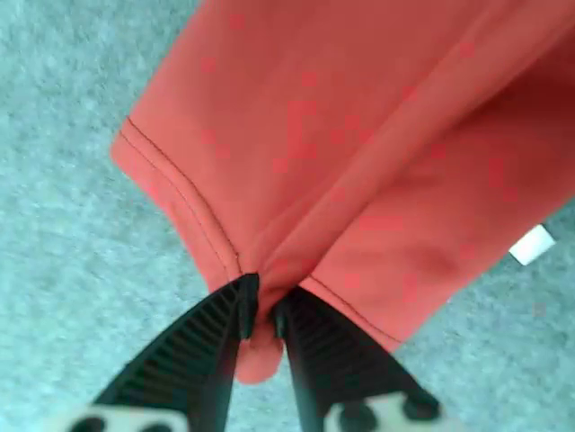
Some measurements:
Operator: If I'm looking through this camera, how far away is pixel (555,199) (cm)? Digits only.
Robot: 14.6
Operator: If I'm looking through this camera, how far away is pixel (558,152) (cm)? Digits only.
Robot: 14.1
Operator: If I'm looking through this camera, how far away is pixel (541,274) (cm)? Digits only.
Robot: 16.3
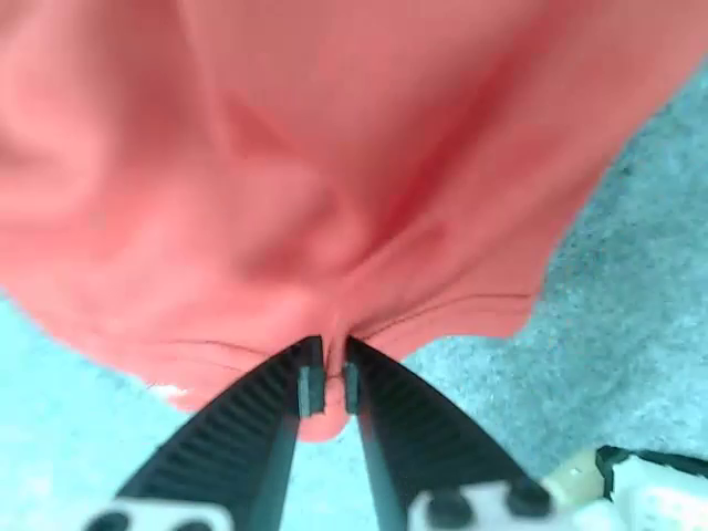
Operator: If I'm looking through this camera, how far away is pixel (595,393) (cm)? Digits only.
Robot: 19.0
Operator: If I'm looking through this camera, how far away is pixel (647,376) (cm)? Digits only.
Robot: 18.7
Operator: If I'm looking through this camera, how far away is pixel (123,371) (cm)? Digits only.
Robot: 18.7
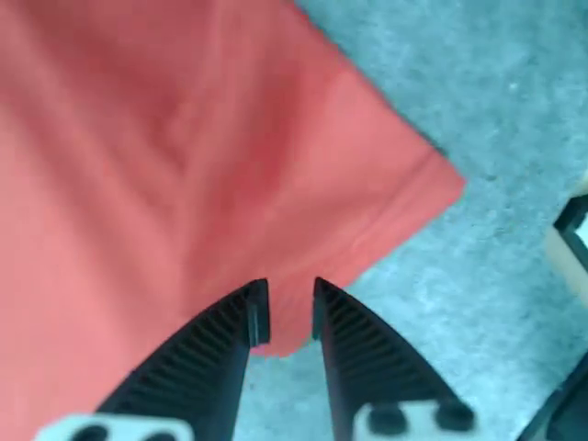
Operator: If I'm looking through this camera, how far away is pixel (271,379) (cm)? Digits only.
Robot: 20.0
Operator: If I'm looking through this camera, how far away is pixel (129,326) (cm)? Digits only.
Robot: 18.6
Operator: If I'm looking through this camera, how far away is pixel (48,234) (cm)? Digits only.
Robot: 16.7
